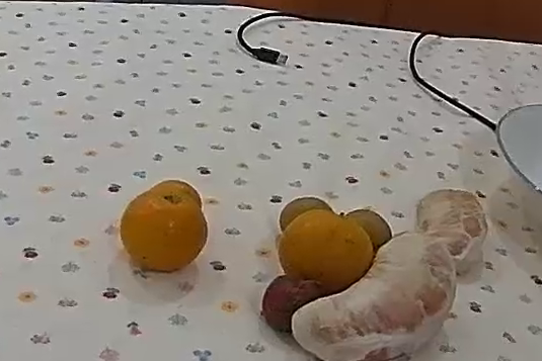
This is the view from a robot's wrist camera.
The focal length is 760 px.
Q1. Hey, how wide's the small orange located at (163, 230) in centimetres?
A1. 3.8 cm

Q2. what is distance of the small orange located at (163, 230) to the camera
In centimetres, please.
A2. 32.3 cm

